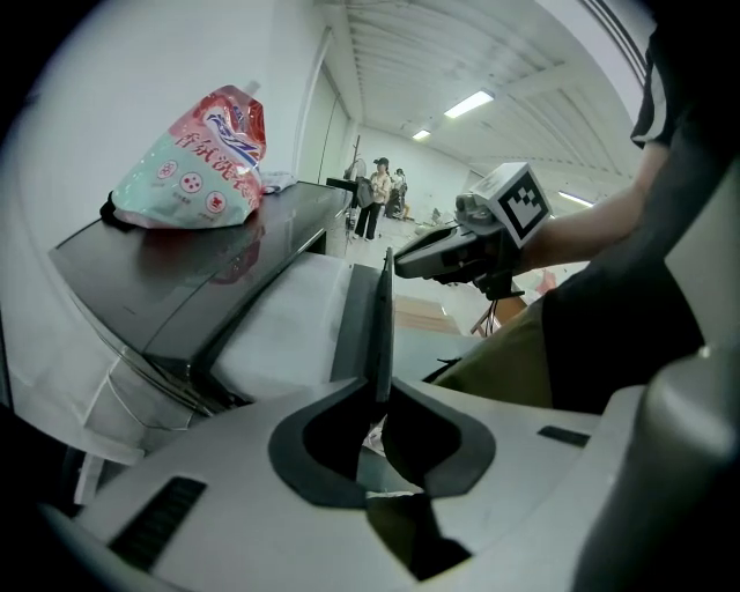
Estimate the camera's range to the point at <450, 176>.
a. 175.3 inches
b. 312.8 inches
a
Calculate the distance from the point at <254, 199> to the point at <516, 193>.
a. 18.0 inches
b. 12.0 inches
b
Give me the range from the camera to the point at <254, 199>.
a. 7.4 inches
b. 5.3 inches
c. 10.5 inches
a
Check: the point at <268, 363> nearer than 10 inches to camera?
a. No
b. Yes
b
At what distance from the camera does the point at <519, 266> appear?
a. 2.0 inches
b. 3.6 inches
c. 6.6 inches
c
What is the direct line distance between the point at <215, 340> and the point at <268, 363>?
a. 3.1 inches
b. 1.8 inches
b
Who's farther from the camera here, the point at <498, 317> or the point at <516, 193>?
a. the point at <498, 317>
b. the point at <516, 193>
a
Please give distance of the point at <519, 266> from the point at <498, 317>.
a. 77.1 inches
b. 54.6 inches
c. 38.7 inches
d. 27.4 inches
a
